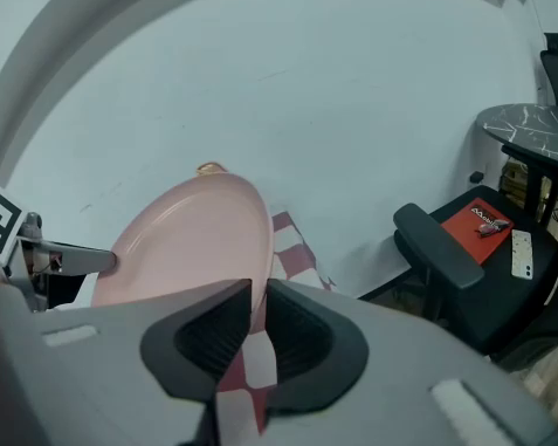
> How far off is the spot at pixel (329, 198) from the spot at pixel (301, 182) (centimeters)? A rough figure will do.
Roughly 11 cm
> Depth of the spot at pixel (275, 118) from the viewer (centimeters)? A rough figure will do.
Roughly 38 cm
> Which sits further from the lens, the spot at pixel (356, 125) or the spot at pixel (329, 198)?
The spot at pixel (329, 198)
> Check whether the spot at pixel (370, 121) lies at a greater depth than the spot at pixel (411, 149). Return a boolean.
False
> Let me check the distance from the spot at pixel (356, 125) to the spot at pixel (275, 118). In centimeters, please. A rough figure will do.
Roughly 23 cm
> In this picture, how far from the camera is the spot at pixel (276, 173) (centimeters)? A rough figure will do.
Roughly 45 cm
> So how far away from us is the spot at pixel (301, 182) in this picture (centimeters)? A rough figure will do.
Roughly 47 cm
